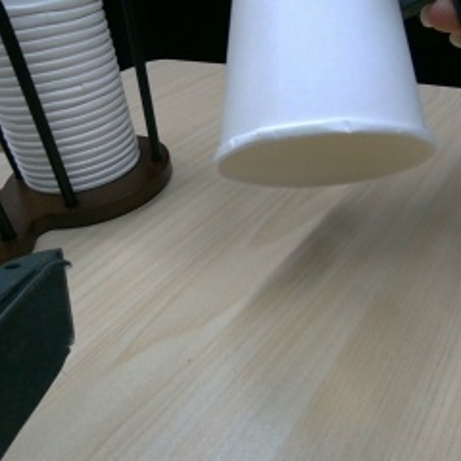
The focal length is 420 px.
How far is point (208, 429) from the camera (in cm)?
13.6
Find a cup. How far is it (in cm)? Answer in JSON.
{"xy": [323, 87], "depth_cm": 12.6}
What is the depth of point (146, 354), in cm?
16.2
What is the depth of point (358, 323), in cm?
16.6
